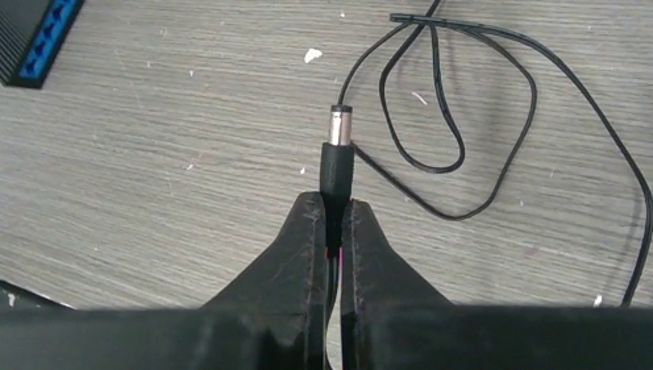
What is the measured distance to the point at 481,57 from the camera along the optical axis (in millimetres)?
264

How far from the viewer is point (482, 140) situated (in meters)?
0.27

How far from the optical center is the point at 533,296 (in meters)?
0.26

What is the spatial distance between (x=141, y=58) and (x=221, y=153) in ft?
0.28

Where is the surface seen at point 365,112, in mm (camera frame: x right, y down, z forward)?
(20, -38, 293)

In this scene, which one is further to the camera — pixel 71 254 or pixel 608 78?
pixel 71 254

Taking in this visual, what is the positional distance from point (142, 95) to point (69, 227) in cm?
11.3

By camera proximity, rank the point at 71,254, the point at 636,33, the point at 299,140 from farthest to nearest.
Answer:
1. the point at 71,254
2. the point at 299,140
3. the point at 636,33

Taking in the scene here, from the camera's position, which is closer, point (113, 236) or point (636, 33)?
point (636, 33)

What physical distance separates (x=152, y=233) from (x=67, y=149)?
92mm

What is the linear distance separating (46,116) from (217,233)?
16.4cm

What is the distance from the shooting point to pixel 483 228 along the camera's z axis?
0.27m

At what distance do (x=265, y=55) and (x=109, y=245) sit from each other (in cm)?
17.0

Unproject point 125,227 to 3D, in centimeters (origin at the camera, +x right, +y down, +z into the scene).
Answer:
(-13.0, 2.7, 37.7)

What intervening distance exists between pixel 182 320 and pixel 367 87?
0.869 ft

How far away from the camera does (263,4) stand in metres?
0.32

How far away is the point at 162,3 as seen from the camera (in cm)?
34.7

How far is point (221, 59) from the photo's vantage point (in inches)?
13.04

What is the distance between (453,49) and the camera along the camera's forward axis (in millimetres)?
269

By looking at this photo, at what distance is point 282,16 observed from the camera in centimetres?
31.0

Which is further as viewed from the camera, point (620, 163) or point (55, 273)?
point (55, 273)

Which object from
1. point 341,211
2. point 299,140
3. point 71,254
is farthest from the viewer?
point 71,254

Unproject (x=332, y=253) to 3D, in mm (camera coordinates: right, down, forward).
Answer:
(1, 14, 120)
